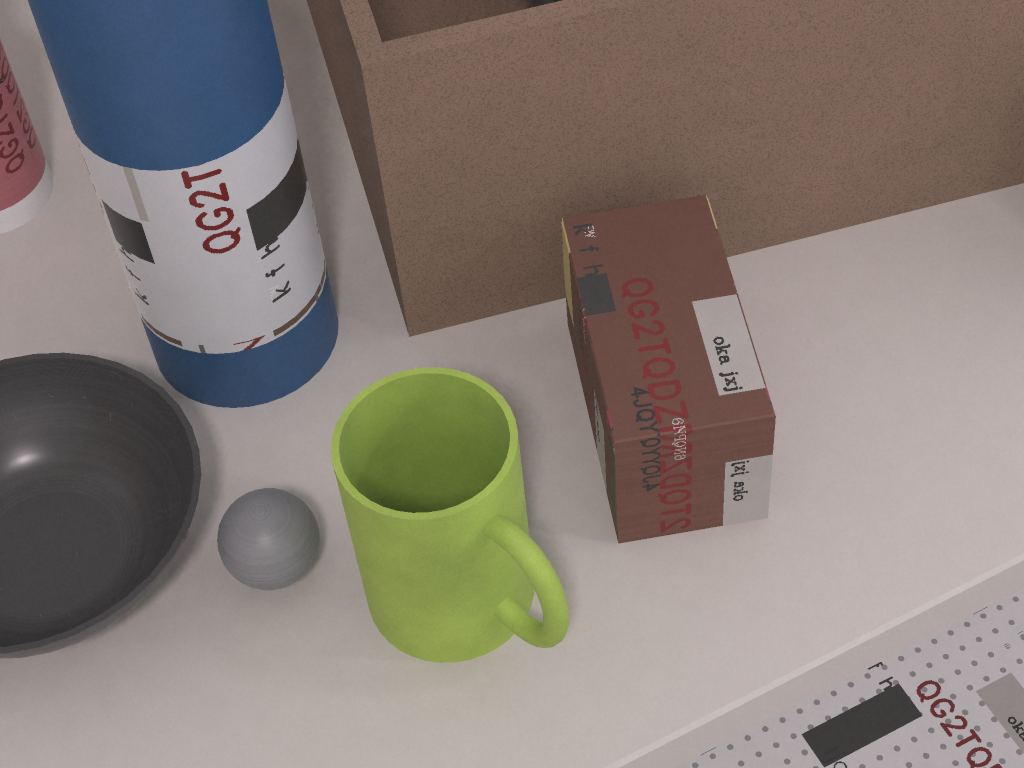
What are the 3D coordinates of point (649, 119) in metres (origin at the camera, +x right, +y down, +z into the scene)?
(0.059, -0.114, 0.791)

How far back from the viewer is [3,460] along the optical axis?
2.675ft

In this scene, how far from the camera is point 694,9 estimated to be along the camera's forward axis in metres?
0.75

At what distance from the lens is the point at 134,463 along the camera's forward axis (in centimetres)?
80.7

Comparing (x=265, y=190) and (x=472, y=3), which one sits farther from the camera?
(x=472, y=3)

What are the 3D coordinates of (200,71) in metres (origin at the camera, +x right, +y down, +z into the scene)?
(-0.117, -0.117, 0.686)

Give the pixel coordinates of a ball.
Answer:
[268, 539]

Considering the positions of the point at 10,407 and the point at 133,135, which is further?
the point at 10,407

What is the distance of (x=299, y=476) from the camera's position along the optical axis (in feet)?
2.67

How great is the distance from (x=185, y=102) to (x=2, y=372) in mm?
182

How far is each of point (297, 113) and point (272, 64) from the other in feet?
0.77

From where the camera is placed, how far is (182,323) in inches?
31.33

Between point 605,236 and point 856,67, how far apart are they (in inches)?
5.25

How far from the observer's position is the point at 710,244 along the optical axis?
0.78 meters

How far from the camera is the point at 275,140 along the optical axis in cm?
74.1

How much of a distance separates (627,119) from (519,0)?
233 mm

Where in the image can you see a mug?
[453, 553]

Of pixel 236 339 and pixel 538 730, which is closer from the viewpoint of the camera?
pixel 538 730

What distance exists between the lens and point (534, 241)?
831 mm
